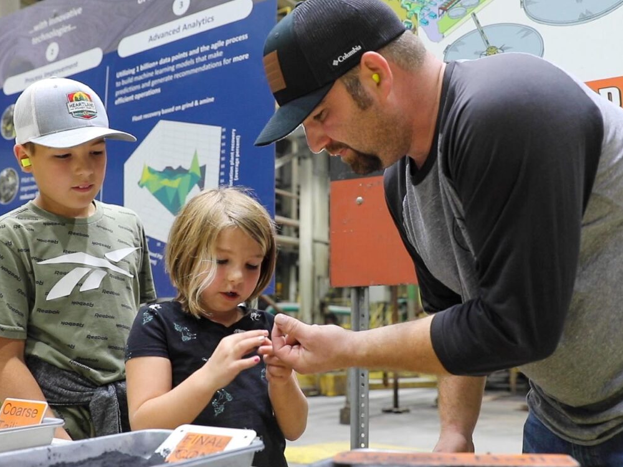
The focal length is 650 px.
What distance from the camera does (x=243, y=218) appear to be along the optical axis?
1246mm

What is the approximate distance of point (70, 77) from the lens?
286 centimetres

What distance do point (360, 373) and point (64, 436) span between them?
94 centimetres

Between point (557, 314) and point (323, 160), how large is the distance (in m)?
10.3

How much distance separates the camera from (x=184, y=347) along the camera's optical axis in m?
1.24

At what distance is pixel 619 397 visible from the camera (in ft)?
3.08

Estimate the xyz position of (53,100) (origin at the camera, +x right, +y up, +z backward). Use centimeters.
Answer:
(-56, 29, -139)

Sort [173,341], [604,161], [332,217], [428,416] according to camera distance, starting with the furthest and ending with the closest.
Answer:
[428,416] → [332,217] → [173,341] → [604,161]

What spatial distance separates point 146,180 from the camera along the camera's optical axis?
2467 millimetres

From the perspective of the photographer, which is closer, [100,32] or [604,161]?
[604,161]

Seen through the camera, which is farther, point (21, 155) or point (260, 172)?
point (260, 172)

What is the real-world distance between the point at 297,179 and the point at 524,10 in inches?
371

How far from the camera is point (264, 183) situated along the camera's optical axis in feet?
6.87

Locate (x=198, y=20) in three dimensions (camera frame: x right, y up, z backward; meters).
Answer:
(-0.42, 0.80, -2.41)

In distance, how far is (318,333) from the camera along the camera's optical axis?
922 millimetres

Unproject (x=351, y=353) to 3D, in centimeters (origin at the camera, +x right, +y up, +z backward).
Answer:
(6, -16, -89)

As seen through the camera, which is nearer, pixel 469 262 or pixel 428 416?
pixel 469 262

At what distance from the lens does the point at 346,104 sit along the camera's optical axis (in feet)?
3.05

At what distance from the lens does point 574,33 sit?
172 cm

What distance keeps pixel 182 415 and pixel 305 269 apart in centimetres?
877

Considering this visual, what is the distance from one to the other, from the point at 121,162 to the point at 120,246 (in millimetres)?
1131

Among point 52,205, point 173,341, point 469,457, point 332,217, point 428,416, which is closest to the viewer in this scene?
point 469,457

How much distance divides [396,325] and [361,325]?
1083 mm
